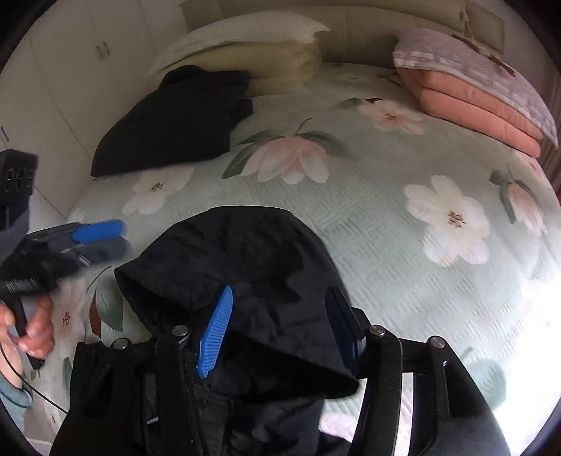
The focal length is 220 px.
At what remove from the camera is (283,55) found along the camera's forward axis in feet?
1.67

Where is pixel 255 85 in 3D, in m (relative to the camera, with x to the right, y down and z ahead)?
(-0.089, -0.508, 0.608)

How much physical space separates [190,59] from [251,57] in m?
0.26

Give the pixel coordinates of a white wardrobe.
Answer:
[81, 62]

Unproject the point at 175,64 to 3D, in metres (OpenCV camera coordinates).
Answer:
(-0.416, -0.668, 0.575)

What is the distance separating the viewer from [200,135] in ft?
1.46

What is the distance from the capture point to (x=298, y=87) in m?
0.61

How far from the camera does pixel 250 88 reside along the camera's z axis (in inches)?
24.49

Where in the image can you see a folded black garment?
(178,120)

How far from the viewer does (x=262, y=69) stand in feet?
1.82

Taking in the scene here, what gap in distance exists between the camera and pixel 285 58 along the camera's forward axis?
520 mm

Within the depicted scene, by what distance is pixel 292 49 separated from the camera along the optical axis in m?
0.49

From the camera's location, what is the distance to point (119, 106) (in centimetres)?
98.3

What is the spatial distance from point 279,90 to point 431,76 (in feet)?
1.65
